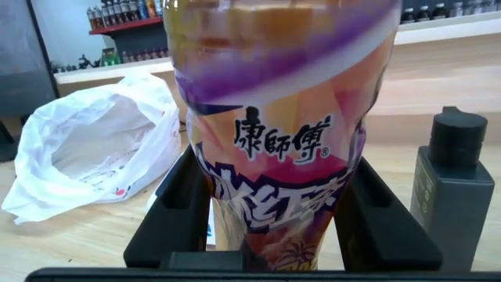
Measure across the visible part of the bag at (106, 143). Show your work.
Physical span ≈ 29.4 cm
Edge pixels: (16, 171), (178, 122)
Apparent span = √((178 − 16)² + (171 − 122)²) = 169 px
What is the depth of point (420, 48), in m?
0.471
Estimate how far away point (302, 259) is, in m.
0.100
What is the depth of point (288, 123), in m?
0.064
